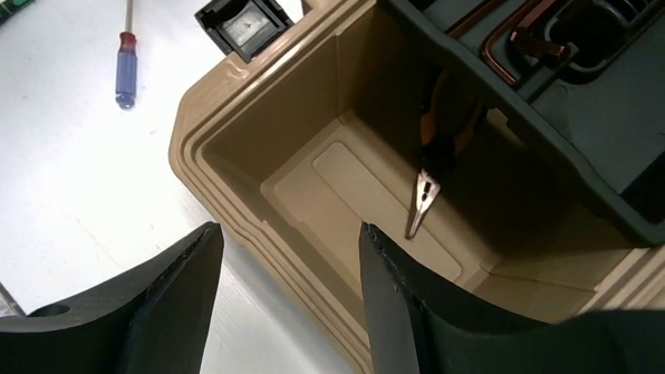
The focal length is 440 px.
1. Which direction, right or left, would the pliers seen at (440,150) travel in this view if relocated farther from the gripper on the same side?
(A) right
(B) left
A
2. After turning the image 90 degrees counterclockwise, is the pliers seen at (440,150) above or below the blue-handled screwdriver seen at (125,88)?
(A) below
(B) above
B
